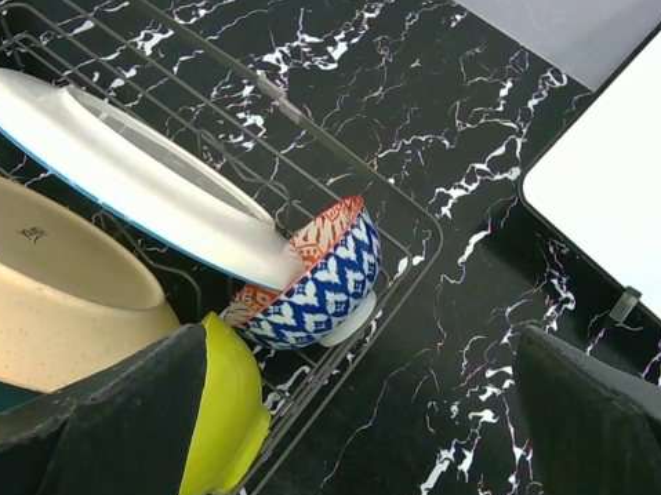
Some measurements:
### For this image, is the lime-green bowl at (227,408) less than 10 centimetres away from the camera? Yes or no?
no

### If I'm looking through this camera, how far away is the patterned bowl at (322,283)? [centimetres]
Looks like 29.1 centimetres.

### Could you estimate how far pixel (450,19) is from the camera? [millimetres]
I'd say 628 millimetres.

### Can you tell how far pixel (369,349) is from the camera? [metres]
Somewhere near 0.411 metres.

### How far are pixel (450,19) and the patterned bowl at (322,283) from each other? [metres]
My estimate is 0.464 metres.

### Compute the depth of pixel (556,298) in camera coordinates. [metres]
The depth is 0.464 metres.

